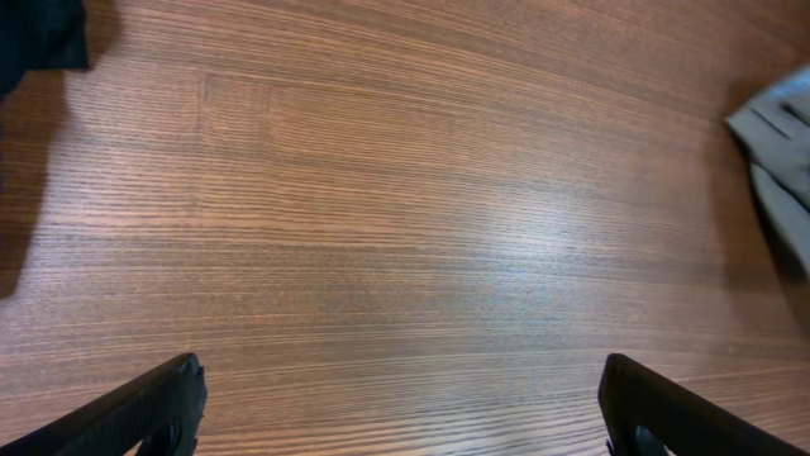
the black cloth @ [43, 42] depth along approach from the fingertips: 14.9 centimeters.
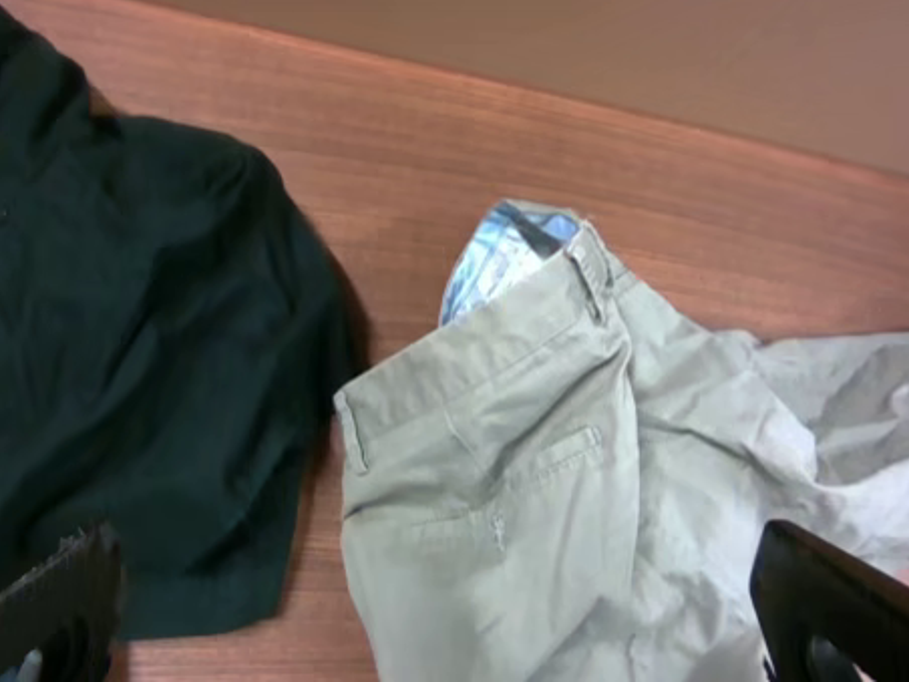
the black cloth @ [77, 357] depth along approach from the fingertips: 20.1 centimeters.
